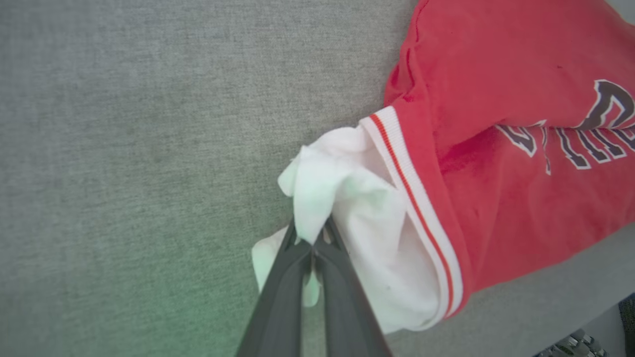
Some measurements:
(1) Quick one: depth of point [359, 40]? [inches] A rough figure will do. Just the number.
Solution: 6
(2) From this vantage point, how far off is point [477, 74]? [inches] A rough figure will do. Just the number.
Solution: 5
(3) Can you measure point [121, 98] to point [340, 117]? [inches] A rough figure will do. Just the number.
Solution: 4
